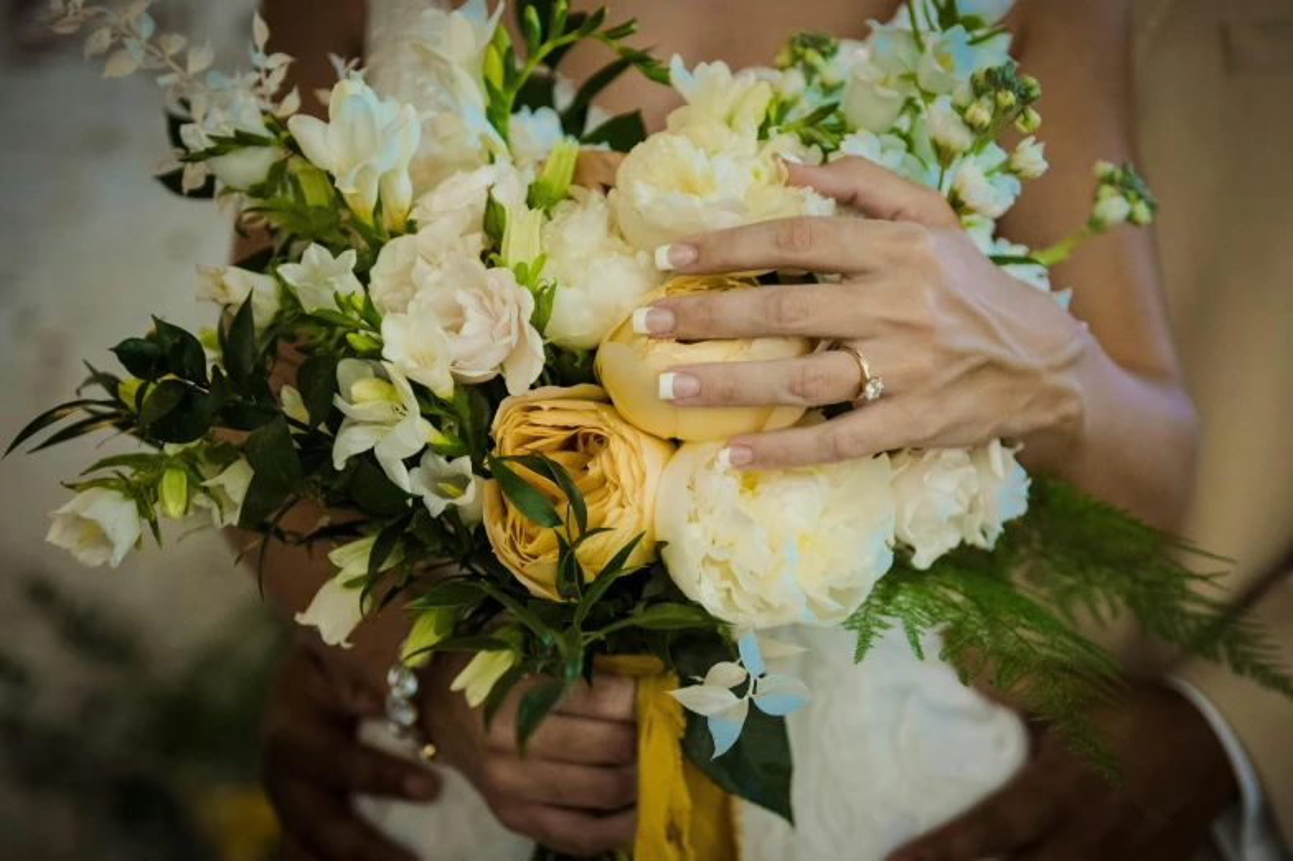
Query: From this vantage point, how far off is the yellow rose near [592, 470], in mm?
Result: Roughly 387 millimetres.
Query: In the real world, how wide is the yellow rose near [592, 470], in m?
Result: I'd say 0.087 metres.
